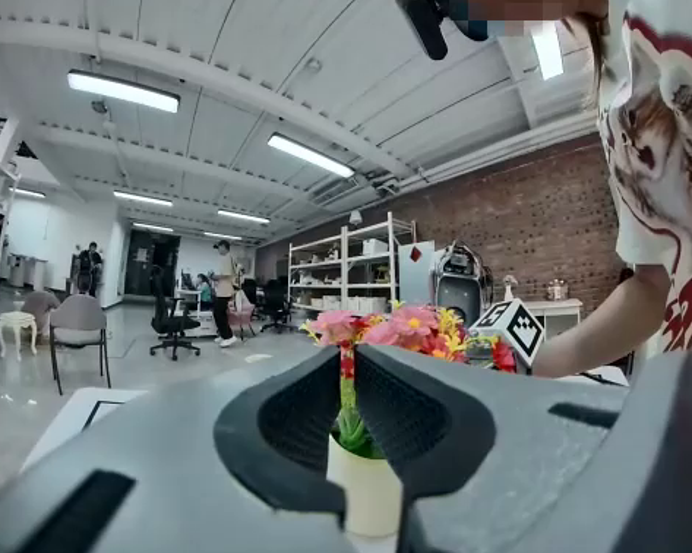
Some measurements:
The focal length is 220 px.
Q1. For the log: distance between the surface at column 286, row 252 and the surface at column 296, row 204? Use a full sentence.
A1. The real-world distance between the surface at column 286, row 252 and the surface at column 296, row 204 is approximately 1.46 m.

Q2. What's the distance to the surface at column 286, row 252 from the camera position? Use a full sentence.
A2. The surface at column 286, row 252 sits 5.77 m from the camera.

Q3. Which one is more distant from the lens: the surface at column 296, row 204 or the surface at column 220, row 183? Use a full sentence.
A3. Of the surface at column 296, row 204 and the surface at column 220, row 183, the more remote from the camera is the surface at column 296, row 204.

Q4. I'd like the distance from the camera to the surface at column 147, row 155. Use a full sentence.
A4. The range from the camera to the surface at column 147, row 155 is 2.39 m.

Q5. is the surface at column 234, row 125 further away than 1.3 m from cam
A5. yes

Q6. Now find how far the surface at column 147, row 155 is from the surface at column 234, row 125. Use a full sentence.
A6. The segment joining the surface at column 234, row 125 and the surface at column 147, row 155 has a length of 1.71 m.

